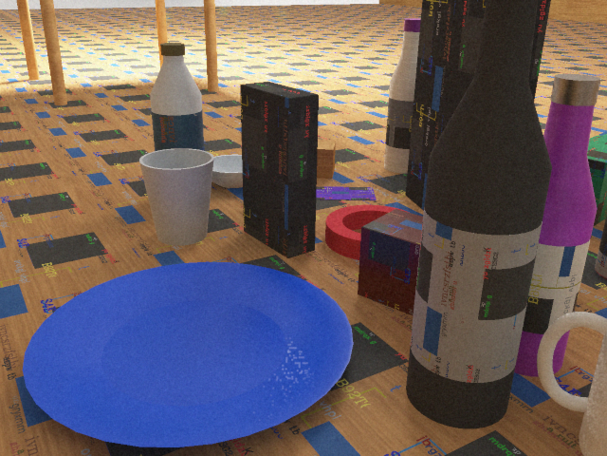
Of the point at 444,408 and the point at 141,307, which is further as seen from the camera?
the point at 141,307

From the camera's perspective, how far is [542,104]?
148.1 cm

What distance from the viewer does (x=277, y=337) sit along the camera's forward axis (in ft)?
1.713

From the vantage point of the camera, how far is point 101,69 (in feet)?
6.146

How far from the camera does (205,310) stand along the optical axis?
56.2 cm

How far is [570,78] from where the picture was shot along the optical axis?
0.415m

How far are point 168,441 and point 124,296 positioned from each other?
0.687ft

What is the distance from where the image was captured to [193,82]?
777 mm

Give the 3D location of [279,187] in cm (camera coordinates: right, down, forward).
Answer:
(-2.6, -4.4, 65.4)

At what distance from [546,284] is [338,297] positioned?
208mm

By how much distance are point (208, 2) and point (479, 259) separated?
1.295 m

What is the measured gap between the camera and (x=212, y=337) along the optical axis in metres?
0.521

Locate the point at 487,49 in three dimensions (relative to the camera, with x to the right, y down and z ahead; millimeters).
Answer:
(108, -104, 354)

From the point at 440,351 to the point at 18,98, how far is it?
136.3 cm

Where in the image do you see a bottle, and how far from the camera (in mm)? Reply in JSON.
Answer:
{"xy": [402, 101], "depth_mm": 921}

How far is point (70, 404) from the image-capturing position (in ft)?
1.390

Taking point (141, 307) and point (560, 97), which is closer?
point (560, 97)

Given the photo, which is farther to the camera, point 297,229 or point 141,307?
point 297,229

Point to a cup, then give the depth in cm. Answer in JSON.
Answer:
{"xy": [178, 193], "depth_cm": 66.7}
